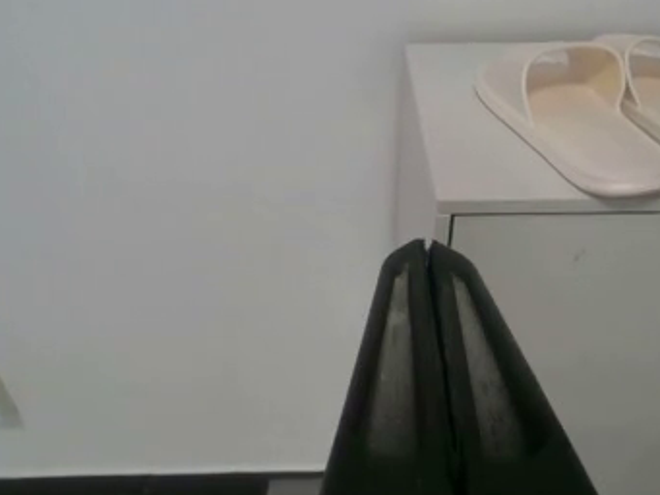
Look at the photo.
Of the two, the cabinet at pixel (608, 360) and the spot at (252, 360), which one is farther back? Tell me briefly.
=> The spot at (252, 360) is more distant.
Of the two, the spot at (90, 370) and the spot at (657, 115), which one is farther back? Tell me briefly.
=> The spot at (90, 370) is more distant.
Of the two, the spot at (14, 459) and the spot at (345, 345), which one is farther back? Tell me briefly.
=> The spot at (14, 459) is more distant.
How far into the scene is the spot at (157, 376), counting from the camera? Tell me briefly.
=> Approximately 73.8 cm.
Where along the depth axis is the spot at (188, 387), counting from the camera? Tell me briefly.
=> The depth is 75.3 cm.
